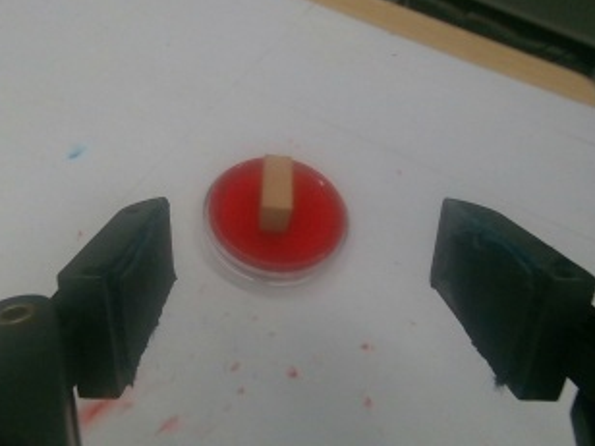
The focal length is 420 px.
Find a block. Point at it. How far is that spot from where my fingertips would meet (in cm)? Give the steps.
Where the fingertips would meet: at (303, 238), depth ≈ 11.2 cm
Block: at (277, 192), depth ≈ 20.8 cm
Ahead = object depth − fingertip depth = 20.8 − 11.2 = 9.6 cm
Right of the fingertips ≈ -0.5 cm
Down from the fingertips ≈ -1.7 cm
Total distance = √(ahead² + right² + down²) = √(9.6² + (-0.5)² + (-1.7)²) = 9.8 cm
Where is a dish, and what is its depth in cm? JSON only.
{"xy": [277, 253], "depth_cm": 21.3}
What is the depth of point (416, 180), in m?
0.279
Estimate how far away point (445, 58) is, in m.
0.372
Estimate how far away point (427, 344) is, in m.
0.212
